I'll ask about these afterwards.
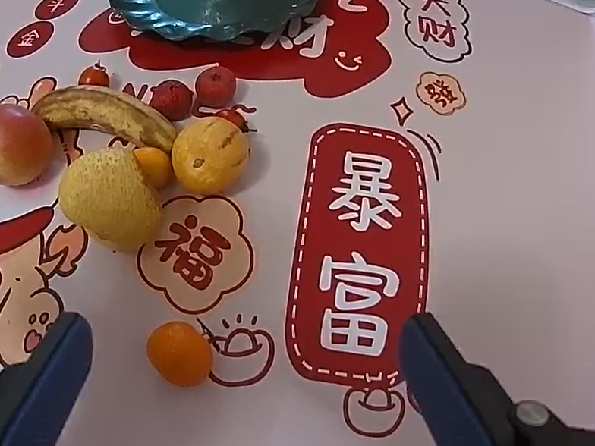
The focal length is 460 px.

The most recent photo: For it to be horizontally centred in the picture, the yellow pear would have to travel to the right.
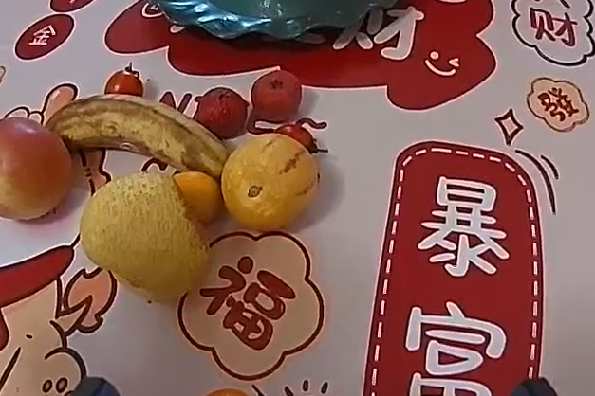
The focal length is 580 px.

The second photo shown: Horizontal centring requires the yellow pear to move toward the right.
